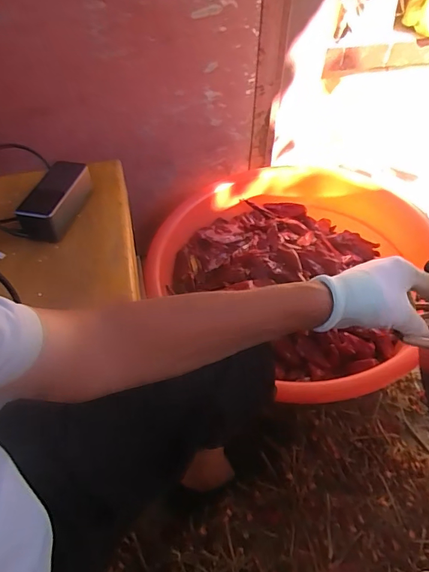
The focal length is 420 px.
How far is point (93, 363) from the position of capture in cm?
36.4

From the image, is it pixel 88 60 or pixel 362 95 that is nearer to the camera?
pixel 88 60

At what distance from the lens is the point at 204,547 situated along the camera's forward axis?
67.1cm

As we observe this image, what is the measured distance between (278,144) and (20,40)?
0.72 meters

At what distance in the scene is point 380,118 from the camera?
168.4 centimetres

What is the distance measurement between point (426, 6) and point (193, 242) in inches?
38.63

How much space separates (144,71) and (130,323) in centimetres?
59.0

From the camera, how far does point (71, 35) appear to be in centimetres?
68.5

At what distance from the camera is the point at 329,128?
1365 millimetres

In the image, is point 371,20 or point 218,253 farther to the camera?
point 371,20

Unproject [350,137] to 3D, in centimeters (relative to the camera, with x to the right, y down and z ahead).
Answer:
(56.2, -61.4, 174.0)

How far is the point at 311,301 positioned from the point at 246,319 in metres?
0.06

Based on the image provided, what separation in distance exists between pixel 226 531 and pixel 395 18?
4.715 feet

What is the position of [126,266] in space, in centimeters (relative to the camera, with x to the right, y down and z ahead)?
(-11.7, -2.6, 56.2)

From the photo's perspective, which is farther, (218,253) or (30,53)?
(218,253)

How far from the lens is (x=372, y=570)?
2.145ft

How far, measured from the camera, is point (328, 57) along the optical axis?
1222 millimetres

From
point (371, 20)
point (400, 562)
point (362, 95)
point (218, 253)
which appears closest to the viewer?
point (400, 562)

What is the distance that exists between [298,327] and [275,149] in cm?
91.1

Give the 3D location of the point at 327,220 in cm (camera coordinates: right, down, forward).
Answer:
(26.9, -15.5, 100.6)

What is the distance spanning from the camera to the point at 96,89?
760mm

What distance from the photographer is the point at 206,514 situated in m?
0.72

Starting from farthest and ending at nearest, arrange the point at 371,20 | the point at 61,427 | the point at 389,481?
the point at 371,20 > the point at 389,481 > the point at 61,427
